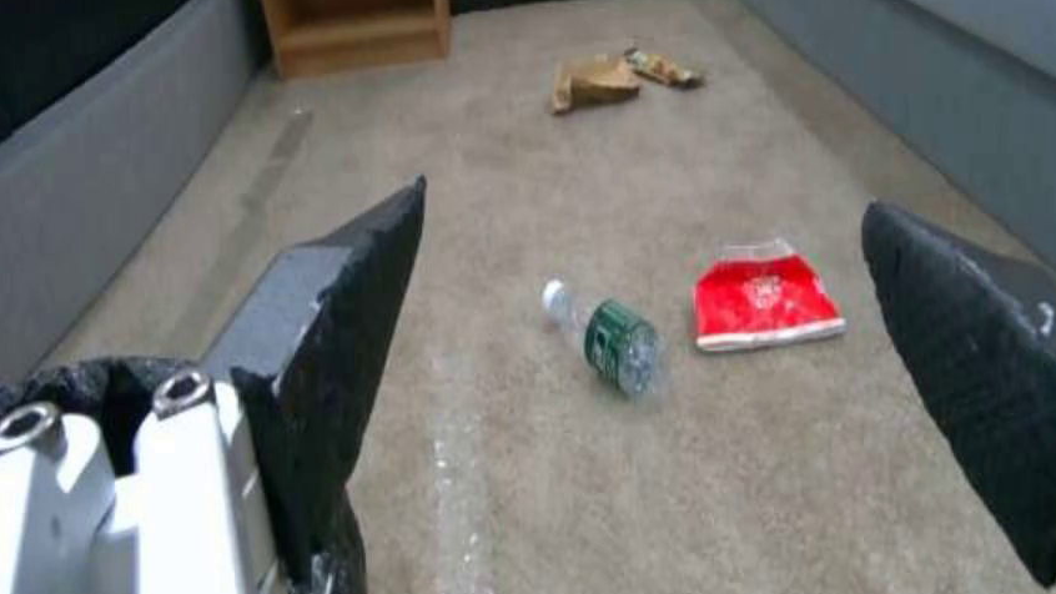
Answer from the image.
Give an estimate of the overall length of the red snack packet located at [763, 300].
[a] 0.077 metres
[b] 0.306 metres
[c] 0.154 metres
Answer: c
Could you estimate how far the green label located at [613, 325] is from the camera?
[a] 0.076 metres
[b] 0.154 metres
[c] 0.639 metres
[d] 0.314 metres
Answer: c
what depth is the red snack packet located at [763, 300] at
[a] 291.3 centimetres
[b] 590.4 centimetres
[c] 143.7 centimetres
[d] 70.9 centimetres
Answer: d
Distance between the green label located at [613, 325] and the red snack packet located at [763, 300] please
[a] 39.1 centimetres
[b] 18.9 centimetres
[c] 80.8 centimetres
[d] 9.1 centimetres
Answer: b
